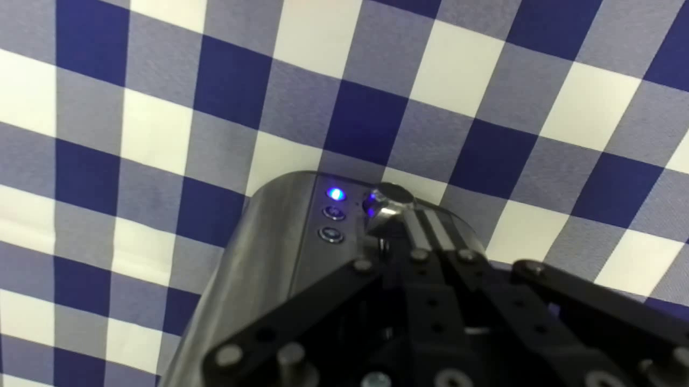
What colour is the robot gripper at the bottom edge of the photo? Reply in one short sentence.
The gripper is black.

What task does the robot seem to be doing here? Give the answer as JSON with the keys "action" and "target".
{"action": "gripping or turning", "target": "knob on the metallic appliance"}

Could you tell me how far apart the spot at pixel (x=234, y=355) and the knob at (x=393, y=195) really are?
Around 124 millimeters

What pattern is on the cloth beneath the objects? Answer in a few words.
A checked gingham pattern

